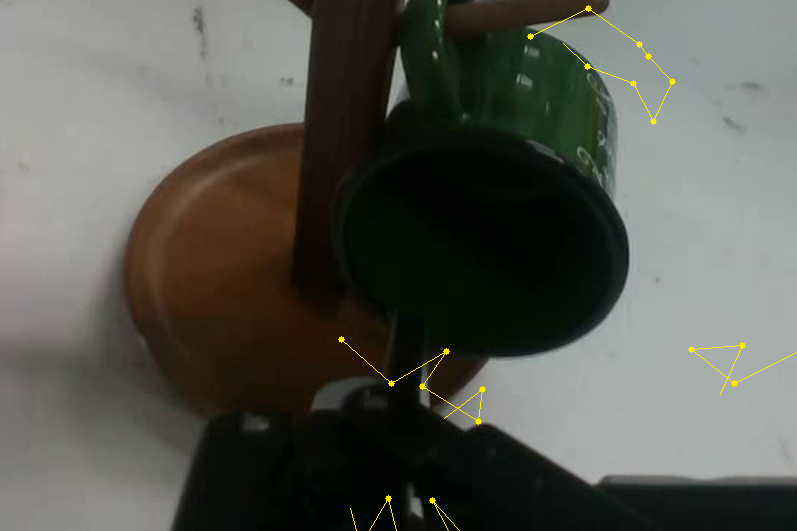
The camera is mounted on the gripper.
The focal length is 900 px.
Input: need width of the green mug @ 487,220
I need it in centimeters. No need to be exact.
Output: 7
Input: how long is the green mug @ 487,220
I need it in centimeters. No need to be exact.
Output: 11
